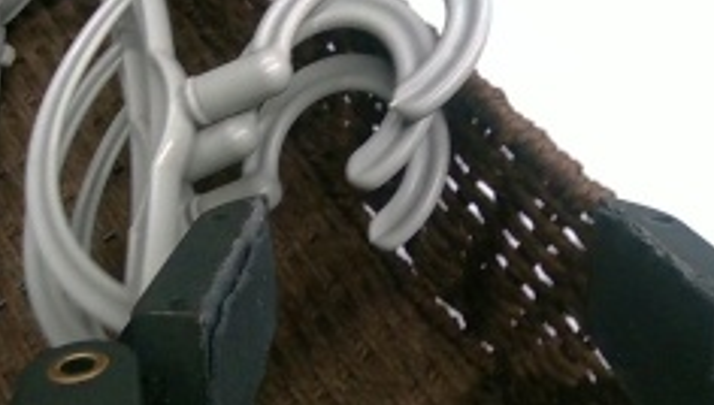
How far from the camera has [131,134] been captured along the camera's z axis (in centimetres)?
19.9

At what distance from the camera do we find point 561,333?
0.653 feet

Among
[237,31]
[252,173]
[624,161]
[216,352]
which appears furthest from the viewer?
[624,161]

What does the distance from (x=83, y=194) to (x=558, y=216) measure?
170 millimetres

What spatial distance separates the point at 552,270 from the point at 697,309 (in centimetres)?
11.1

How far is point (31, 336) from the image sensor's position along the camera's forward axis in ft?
0.797

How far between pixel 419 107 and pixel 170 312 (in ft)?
0.302

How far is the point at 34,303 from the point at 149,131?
2.28 inches

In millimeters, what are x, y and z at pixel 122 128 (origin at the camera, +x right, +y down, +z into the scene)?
(-92, -29, 260)

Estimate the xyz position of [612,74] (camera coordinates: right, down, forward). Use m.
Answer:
(0.135, -0.068, 0.344)

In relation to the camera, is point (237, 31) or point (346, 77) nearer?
point (346, 77)

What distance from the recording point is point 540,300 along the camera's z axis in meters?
0.199

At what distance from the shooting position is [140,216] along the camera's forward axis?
17.6 centimetres

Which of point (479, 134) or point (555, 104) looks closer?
point (479, 134)

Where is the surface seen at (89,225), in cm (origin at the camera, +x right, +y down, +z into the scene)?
(-9.7, 0.8, 24.0)

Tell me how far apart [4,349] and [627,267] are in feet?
0.742

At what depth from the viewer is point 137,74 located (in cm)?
20.1

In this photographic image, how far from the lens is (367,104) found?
22.4 cm

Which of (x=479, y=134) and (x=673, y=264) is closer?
(x=673, y=264)

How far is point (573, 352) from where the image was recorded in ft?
0.649

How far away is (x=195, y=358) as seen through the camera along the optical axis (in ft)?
0.239

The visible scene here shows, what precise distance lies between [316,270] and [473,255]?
2.85 inches

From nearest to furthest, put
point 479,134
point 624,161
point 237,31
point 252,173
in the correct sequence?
point 479,134 < point 252,173 < point 237,31 < point 624,161
